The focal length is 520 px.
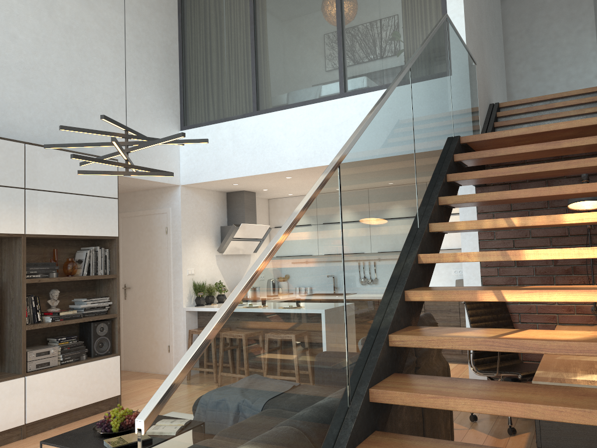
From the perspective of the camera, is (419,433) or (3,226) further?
(3,226)

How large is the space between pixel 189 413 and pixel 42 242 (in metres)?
4.27

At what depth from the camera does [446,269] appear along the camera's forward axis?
7.28 meters

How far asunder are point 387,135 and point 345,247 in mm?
801

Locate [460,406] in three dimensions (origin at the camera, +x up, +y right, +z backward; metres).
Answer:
(-0.66, 0.58, -1.86)

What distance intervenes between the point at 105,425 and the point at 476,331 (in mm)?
2328

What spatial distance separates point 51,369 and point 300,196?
179 inches

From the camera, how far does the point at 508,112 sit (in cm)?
563

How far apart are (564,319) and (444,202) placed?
6.82 ft

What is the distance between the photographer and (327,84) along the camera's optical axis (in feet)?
18.6

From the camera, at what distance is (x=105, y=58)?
569 centimetres

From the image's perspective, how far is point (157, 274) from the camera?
6738 mm

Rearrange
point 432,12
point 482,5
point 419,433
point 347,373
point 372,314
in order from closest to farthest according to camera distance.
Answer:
point 347,373 < point 372,314 < point 419,433 < point 432,12 < point 482,5

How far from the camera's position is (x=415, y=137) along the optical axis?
3.01 metres

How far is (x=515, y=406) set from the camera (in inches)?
69.7

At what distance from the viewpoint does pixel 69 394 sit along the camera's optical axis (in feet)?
15.2

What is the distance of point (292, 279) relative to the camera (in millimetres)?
1658

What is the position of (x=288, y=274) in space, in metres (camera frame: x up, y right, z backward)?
(-0.16, -0.03, -1.64)

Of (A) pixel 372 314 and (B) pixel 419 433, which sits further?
(B) pixel 419 433

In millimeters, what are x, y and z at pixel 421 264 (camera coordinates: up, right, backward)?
(-217, 658, -2772)

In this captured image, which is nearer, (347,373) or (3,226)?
(347,373)

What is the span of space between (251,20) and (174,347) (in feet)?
13.6

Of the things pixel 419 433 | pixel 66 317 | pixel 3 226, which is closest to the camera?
pixel 419 433
